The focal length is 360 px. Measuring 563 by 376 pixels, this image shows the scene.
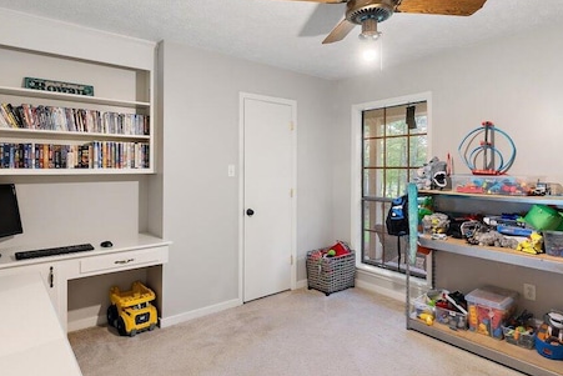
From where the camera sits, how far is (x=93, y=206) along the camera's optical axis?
10.4 ft

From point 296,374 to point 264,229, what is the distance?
1614 mm

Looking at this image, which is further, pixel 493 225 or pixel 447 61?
pixel 447 61

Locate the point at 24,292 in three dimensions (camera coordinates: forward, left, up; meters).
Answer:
(1.94, 1.31, -0.53)

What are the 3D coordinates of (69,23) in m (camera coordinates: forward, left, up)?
(2.75, 1.61, 1.26)

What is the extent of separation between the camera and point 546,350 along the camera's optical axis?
7.88 feet

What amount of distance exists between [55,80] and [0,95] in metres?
0.37

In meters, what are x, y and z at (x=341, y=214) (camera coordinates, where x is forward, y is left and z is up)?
(4.33, -0.73, -0.31)

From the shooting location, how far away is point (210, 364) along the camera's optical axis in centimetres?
262

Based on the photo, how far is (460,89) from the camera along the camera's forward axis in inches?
123

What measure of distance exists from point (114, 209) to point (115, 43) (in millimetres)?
1426

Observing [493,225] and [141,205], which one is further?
[141,205]

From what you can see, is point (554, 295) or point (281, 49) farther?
point (281, 49)

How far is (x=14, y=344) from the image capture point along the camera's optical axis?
1.33m

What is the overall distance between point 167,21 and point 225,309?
2.58m

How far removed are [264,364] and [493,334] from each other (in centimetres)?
170

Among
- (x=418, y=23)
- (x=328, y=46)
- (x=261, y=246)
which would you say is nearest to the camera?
(x=418, y=23)

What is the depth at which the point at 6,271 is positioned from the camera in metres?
2.45

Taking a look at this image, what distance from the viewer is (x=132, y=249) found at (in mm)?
2927

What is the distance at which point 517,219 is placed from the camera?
2.56 metres

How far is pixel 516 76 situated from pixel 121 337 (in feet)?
12.4

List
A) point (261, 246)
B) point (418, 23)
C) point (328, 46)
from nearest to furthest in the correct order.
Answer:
point (418, 23), point (328, 46), point (261, 246)

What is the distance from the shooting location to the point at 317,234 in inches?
171
